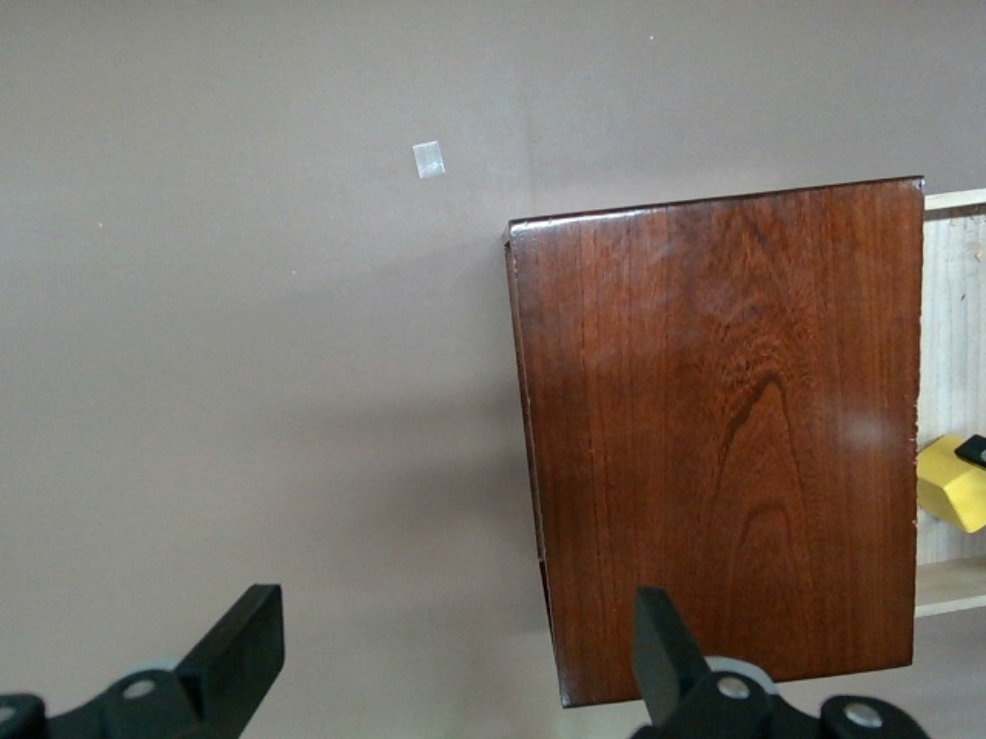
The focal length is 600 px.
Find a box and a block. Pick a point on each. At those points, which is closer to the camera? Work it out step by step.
Box: at (724, 433), depth ~ 38.9 cm
Block: at (951, 482), depth ~ 45.3 cm
Compare the depths: 38.9 < 45.3
Closer to the camera: box
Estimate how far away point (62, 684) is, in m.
0.644
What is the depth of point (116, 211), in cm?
55.6
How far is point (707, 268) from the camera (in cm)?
36.8
